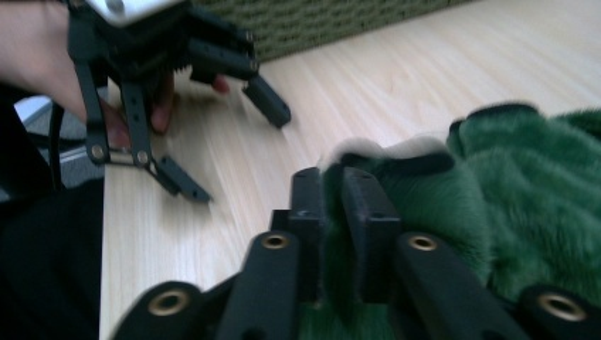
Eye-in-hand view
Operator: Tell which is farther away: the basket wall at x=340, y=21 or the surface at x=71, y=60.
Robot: basket wall at x=340, y=21
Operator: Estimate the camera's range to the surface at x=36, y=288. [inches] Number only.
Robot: 10.7
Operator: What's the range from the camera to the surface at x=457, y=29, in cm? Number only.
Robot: 29.8
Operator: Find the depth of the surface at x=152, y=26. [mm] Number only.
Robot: 180
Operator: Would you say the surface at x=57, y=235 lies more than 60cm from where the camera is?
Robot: No
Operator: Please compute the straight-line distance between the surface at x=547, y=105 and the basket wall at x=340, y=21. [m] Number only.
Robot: 0.184
